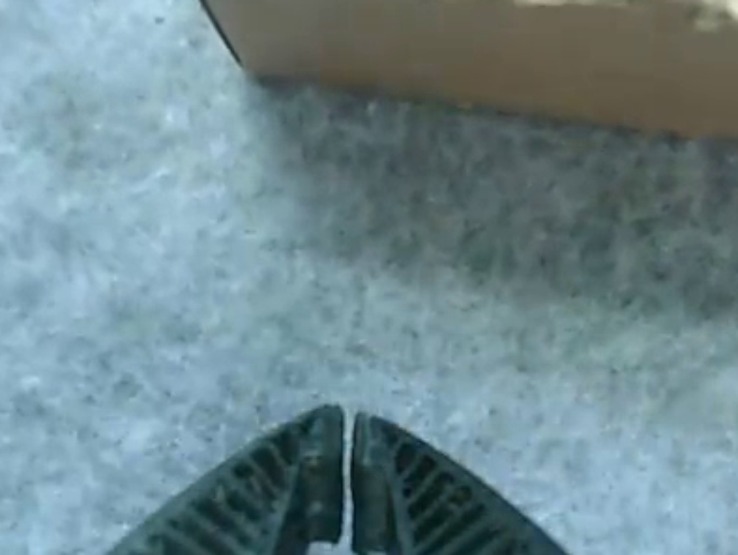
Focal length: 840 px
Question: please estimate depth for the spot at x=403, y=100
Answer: 14.6 centimeters

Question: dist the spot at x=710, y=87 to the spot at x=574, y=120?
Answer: 3.0 centimeters

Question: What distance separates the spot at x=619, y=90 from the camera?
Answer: 12.3 centimeters

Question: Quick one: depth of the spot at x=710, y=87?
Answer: 11.6 centimeters

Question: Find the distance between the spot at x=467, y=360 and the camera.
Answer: 13.9 centimeters

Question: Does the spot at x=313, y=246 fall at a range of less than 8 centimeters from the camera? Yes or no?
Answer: no

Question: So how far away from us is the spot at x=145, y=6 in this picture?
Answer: 15.1 centimeters

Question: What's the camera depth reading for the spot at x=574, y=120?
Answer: 14.3 centimeters

